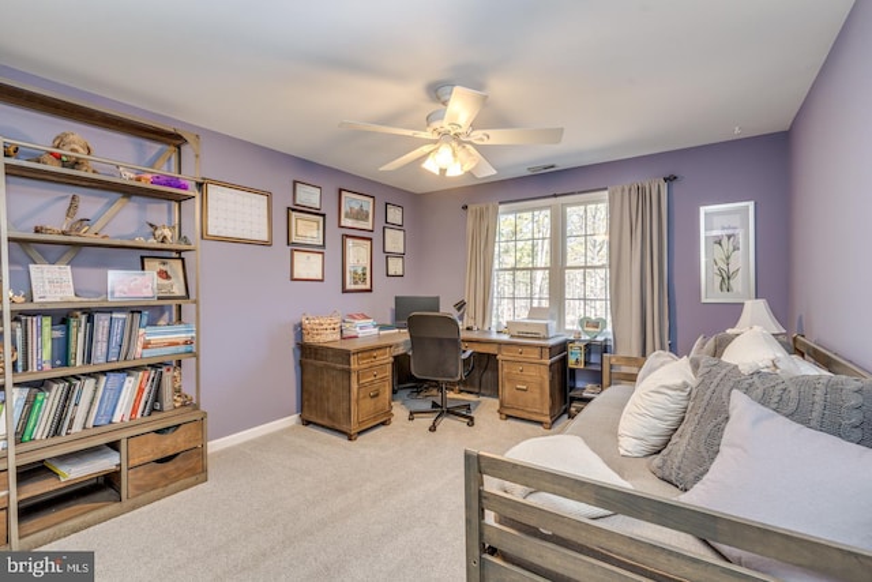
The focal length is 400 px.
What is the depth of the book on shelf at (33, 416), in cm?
204.1
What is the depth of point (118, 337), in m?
2.314
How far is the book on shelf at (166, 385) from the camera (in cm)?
251.2
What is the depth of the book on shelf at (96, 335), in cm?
226.0
